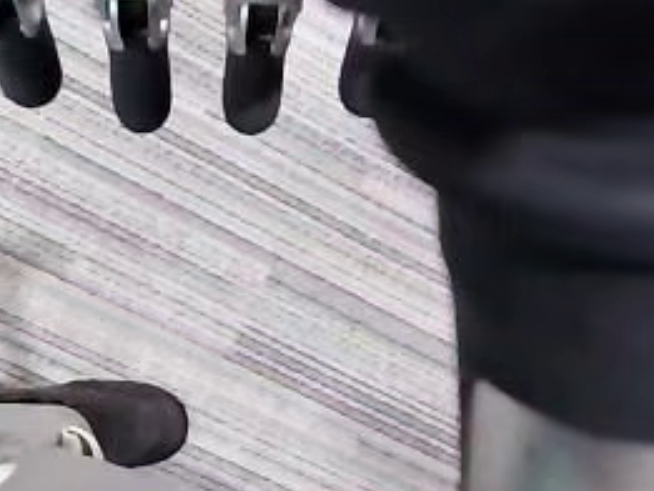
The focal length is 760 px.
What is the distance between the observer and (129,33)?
0.17 m

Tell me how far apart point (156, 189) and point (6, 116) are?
122 mm

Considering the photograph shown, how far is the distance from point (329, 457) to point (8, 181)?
32.1cm

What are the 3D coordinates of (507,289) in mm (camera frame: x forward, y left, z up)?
(70, -16, -4)

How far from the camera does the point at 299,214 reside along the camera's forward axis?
616 millimetres

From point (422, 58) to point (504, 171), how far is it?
0.01 m

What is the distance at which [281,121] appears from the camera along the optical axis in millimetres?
624

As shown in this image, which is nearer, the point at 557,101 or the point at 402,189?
the point at 557,101

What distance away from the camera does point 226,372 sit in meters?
0.57

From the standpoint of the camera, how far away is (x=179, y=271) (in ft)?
1.88

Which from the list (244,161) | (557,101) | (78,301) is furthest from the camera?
(244,161)

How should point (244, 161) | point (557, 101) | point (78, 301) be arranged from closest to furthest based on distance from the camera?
point (557, 101) → point (78, 301) → point (244, 161)

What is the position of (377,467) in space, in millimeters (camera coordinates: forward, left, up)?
(603, -39, -176)

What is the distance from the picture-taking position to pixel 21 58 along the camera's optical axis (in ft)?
0.53

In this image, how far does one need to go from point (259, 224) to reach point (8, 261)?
0.635 feet

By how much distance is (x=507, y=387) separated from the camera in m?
0.07

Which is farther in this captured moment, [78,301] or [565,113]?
[78,301]

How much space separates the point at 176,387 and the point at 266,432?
7.9 cm

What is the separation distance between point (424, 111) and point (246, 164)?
1.789 feet

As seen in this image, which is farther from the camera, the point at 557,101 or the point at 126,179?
the point at 126,179

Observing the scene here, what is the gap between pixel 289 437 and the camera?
0.58 m

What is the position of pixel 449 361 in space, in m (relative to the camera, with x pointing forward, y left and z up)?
(0.643, -0.100, -0.097)

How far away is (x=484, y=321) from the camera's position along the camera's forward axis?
0.240 ft
